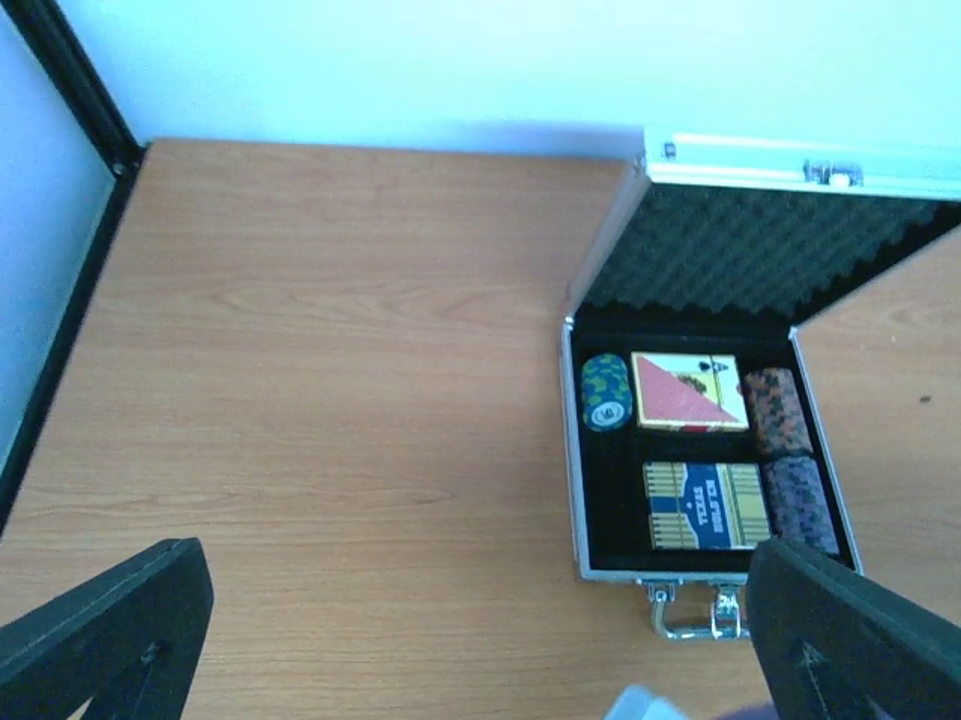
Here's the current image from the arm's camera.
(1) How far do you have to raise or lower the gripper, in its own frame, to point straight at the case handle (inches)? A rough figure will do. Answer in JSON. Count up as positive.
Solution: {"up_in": -11}
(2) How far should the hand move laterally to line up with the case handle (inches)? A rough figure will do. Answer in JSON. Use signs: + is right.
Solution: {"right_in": 7}
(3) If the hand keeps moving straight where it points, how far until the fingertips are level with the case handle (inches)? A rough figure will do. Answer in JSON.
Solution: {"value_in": 9}
